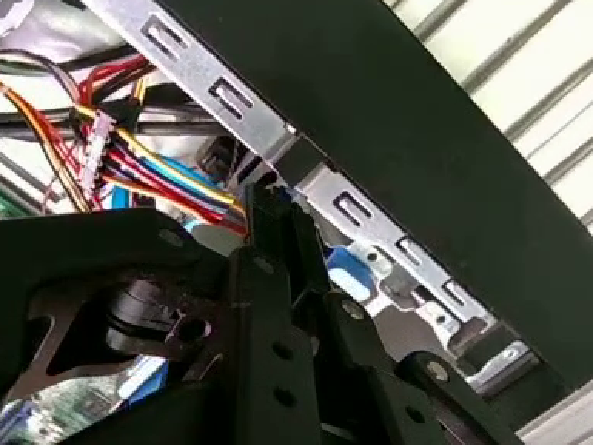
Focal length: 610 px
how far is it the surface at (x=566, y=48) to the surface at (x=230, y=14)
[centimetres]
approx. 25.6 centimetres
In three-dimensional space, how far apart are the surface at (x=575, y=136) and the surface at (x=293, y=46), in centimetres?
approx. 26.8 centimetres
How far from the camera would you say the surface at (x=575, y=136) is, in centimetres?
approx. 37.0 centimetres
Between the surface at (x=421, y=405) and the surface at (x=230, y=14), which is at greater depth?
the surface at (x=230, y=14)
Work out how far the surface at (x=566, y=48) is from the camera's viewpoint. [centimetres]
approx. 34.7 centimetres
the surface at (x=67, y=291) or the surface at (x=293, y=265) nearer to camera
the surface at (x=67, y=291)
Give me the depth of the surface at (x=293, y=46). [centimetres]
approx. 15.4 centimetres
